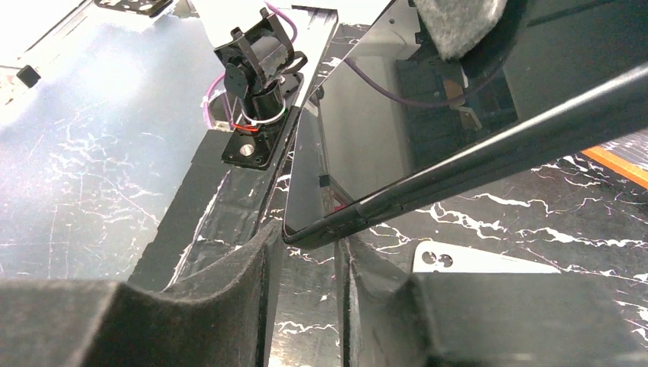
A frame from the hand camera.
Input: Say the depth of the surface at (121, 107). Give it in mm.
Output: 542
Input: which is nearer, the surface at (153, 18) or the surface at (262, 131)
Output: surface at (262, 131)
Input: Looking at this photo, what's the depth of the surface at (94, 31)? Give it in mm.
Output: 676
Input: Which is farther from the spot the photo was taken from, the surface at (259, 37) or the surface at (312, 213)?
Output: surface at (259, 37)
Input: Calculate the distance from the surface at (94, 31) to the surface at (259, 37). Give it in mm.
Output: 515
